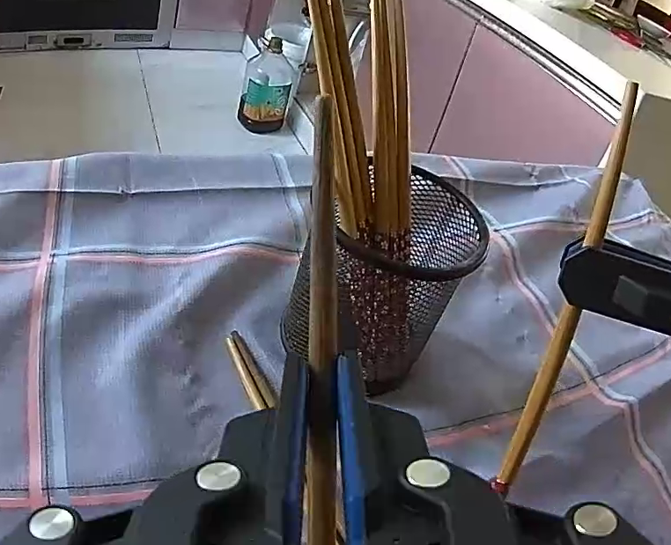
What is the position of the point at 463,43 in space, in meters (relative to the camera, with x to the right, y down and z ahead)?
(0.272, -0.475, 1.042)

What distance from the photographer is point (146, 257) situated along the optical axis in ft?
1.032

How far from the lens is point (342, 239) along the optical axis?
0.748ft

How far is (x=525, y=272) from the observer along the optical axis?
0.406 meters

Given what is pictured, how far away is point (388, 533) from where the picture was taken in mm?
74

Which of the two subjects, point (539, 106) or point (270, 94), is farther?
point (270, 94)

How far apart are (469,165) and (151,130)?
149.4 cm

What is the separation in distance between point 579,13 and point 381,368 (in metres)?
1.196

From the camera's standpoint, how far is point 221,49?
2319mm

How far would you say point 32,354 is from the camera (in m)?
0.243

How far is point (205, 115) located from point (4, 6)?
3.450 ft

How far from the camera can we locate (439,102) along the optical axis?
1.151 meters

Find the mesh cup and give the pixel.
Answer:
(389, 278)

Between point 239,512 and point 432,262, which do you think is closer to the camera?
point 239,512

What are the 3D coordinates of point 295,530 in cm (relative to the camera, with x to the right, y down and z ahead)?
(-0.6, 4.0, 7.8)

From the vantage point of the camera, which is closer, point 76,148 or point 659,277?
point 659,277

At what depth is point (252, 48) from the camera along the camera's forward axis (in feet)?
7.386

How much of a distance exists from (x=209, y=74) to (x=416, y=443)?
2263 millimetres
